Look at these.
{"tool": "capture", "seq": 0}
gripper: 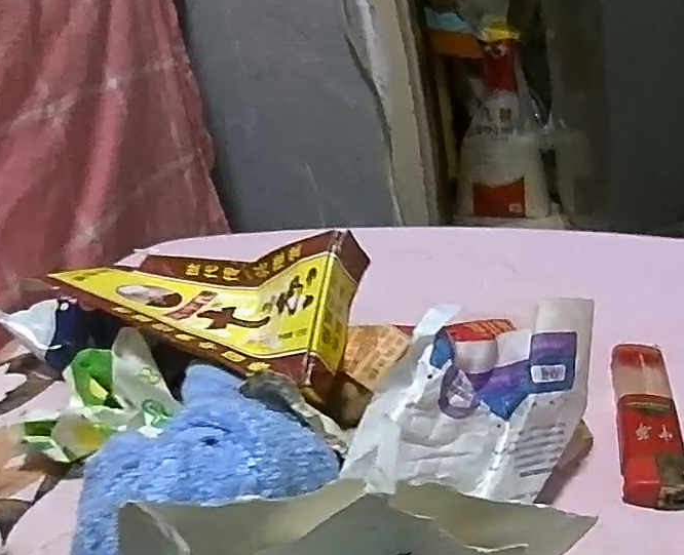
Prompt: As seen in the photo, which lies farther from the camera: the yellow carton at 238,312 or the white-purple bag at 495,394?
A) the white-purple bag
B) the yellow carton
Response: B

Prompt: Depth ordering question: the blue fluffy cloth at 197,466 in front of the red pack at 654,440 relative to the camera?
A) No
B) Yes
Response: B

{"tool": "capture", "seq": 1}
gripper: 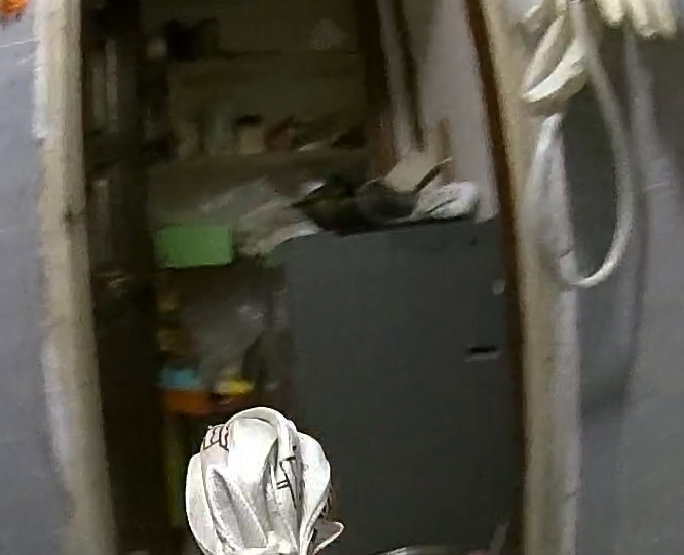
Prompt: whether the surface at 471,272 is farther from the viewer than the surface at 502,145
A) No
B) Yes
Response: B

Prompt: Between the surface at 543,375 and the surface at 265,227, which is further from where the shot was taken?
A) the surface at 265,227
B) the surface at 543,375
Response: A

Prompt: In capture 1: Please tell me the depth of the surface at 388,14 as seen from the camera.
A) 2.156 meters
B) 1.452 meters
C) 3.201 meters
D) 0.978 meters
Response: A

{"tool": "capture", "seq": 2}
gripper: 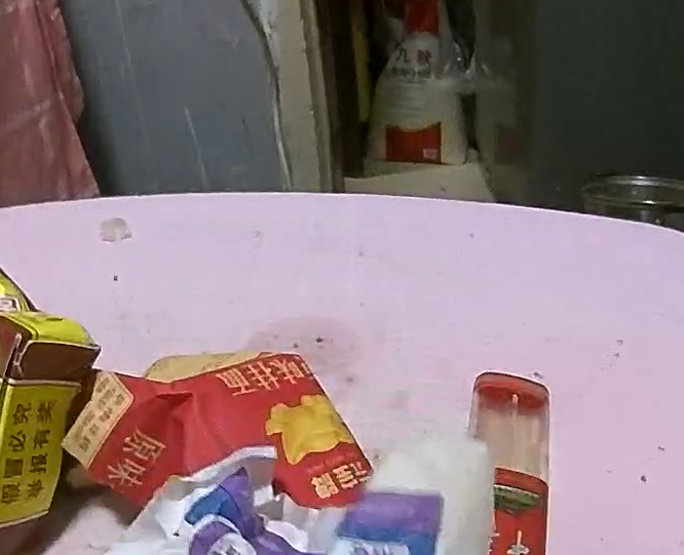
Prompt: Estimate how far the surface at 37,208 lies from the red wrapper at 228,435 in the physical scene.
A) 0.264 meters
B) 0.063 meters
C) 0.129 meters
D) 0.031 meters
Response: A

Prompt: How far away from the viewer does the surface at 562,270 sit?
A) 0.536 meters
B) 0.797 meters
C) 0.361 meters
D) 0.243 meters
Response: D

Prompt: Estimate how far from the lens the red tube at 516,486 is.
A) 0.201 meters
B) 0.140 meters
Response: B

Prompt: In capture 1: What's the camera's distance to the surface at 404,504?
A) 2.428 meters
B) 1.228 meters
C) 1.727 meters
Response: B

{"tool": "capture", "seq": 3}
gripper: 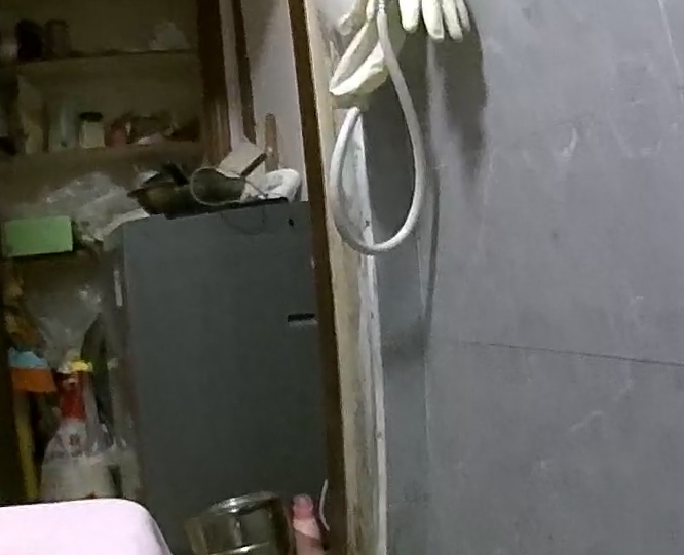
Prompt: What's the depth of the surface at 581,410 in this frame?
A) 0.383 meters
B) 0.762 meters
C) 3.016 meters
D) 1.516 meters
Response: B

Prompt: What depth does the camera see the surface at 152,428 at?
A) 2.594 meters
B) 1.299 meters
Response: B

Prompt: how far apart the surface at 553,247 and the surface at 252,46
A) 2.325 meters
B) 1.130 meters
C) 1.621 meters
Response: C

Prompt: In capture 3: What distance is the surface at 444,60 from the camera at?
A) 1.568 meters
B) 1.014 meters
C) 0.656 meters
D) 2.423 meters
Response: B

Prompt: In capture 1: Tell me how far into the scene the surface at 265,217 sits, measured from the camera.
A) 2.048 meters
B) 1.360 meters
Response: A

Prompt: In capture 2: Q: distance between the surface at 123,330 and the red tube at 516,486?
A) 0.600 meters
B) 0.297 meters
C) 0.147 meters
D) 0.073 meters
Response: C

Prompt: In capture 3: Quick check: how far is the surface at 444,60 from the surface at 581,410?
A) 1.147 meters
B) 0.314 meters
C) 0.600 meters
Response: C

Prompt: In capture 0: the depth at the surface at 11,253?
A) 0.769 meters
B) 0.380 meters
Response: B

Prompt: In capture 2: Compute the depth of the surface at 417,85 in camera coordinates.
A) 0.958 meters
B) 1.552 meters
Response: B

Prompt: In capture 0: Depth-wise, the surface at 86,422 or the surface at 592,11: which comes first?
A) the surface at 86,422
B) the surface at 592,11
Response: A

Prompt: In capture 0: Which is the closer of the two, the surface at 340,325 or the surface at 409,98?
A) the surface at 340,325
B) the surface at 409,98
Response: A

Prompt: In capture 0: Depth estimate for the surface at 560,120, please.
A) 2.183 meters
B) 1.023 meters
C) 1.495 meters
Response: C

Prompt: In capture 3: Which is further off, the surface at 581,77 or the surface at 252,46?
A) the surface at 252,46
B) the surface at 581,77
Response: A

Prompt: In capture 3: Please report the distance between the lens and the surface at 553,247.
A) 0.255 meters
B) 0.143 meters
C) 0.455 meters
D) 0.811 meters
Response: D

